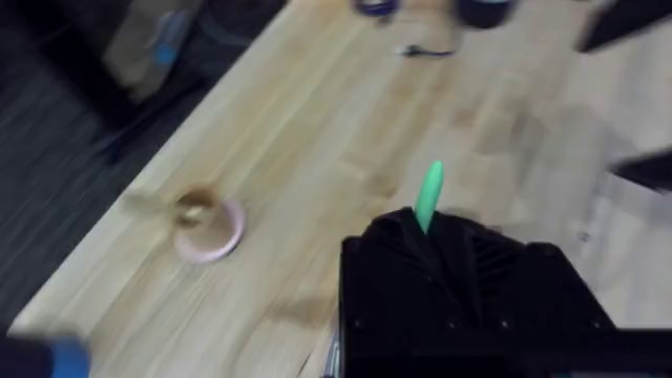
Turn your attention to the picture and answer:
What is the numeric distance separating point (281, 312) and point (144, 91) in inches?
55.85

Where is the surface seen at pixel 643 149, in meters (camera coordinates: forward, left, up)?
(0.503, -0.408, 0.057)

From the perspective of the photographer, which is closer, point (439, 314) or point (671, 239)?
point (439, 314)

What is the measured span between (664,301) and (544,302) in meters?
0.428

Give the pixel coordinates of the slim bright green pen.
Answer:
(429,196)

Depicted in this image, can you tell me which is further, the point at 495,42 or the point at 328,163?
the point at 495,42

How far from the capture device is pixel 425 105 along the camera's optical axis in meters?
0.546

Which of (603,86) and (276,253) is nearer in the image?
(276,253)

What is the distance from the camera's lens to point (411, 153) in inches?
20.19

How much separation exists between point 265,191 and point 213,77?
129.4 cm

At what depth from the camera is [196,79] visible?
1.597 m

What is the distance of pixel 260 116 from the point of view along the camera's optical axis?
21.54 inches

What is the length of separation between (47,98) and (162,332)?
5.537 ft

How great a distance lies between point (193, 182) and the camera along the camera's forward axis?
0.505 meters

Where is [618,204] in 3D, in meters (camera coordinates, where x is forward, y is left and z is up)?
(0.473, -0.354, -0.014)

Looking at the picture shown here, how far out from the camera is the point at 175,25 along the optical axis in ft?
5.512

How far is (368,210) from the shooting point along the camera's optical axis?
480mm

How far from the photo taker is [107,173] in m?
1.467
